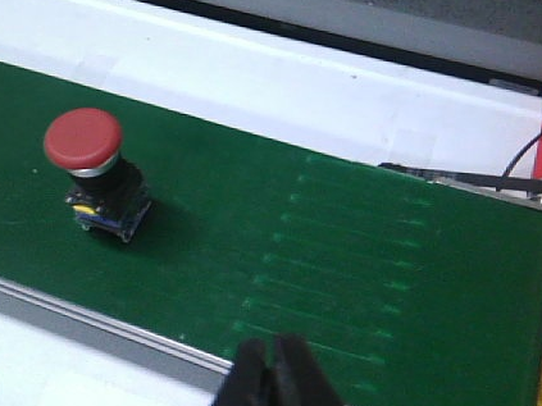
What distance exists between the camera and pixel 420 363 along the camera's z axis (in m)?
0.315

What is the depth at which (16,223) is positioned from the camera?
369mm

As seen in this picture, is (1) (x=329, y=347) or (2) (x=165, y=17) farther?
(2) (x=165, y=17)

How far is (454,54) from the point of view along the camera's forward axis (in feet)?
1.693

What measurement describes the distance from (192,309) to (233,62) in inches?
10.71

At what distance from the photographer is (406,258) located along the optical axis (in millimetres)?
349

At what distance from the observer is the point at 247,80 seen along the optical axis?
0.529 m

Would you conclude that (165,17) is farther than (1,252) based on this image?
Yes

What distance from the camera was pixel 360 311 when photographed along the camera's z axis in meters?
0.332

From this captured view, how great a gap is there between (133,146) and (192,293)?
0.369ft

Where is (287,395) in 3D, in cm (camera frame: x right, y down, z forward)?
(0.2, 2.7, 8.9)

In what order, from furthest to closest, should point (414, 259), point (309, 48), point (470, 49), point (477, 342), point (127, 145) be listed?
point (309, 48), point (470, 49), point (127, 145), point (414, 259), point (477, 342)

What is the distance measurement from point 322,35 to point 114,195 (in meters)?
0.282

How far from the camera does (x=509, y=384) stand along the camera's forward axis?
30.8cm

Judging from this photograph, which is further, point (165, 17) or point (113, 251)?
point (165, 17)

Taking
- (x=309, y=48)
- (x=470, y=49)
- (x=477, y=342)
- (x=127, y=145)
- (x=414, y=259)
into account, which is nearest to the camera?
(x=477, y=342)

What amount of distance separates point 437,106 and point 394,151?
5.9cm

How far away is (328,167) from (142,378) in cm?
17.3

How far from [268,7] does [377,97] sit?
0.413ft

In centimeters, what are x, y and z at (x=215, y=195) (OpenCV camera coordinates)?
(-3.3, -0.5, 37.6)

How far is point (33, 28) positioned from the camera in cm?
57.4

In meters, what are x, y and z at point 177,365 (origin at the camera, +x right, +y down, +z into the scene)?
(-0.058, 0.101, 0.391)

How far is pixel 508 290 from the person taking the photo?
13.24 inches
